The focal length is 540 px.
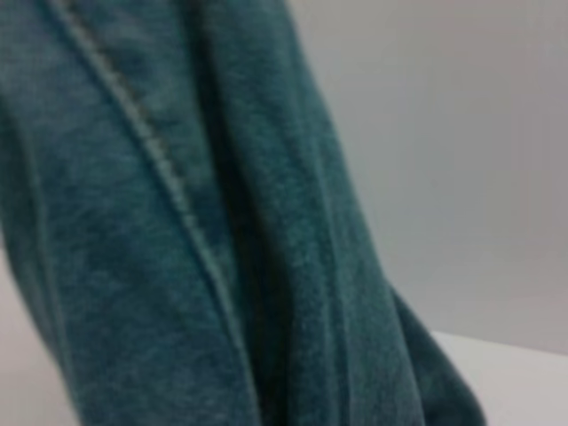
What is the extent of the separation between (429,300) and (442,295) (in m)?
0.01

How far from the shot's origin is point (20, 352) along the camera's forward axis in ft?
1.33

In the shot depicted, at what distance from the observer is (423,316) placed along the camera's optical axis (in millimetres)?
383

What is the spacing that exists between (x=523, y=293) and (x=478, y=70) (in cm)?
14.2

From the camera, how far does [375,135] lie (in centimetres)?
34.0

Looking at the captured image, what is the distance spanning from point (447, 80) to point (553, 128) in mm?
61

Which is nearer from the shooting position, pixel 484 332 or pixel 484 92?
pixel 484 92

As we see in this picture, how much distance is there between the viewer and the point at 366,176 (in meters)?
0.36

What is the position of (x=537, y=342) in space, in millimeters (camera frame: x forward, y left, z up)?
(349, -159, -82)

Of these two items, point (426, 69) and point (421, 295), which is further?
point (421, 295)

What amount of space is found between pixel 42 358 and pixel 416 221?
11.24 inches

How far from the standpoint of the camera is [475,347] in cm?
36.3

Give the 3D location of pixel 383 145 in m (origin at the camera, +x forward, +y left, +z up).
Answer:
(0.341, -0.060, 0.043)

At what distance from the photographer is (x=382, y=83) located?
32.4 centimetres

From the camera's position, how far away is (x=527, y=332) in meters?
0.35

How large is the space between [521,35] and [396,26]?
6.6 cm

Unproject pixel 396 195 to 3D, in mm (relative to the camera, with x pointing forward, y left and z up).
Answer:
(352, -70, 12)

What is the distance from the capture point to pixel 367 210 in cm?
36.7

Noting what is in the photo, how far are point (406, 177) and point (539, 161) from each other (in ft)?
0.25

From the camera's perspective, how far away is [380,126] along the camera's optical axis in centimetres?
33.6
